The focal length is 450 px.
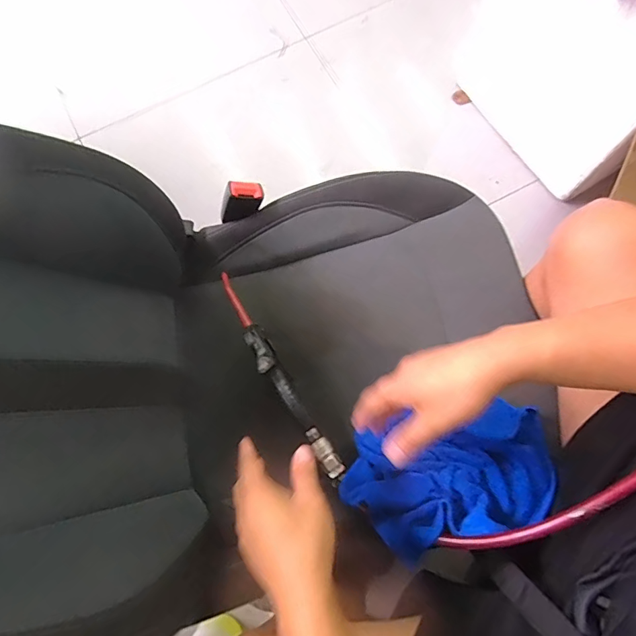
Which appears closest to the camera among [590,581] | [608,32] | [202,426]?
[590,581]

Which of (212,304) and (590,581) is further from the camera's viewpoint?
(212,304)

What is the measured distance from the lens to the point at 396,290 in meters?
0.589

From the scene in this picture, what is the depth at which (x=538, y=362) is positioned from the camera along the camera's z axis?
1.167ft

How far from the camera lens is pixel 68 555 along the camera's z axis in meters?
0.383

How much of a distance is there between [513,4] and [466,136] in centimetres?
30.5

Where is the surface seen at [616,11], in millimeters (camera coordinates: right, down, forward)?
(444, -456, 663)

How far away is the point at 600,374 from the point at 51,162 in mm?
545

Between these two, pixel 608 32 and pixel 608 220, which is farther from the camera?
pixel 608 32

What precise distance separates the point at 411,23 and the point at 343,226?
0.813 meters

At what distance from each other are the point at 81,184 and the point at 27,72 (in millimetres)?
913

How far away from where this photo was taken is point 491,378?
0.371 m

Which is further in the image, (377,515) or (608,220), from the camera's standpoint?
(377,515)

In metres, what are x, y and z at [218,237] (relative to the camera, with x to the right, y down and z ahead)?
(-0.139, -0.112, 0.622)

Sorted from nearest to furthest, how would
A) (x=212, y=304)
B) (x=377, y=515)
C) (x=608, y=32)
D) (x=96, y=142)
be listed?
(x=377, y=515)
(x=212, y=304)
(x=608, y=32)
(x=96, y=142)

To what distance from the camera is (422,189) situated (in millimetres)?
617

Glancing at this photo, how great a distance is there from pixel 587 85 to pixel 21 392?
0.985 meters

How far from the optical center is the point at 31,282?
1.509 feet

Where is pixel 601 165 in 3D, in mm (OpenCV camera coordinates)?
(530, -285, 836)

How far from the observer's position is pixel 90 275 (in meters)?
0.507

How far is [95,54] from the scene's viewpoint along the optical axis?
3.718ft

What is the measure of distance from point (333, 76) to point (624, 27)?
65.3 cm

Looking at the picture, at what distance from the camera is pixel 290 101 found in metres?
1.153
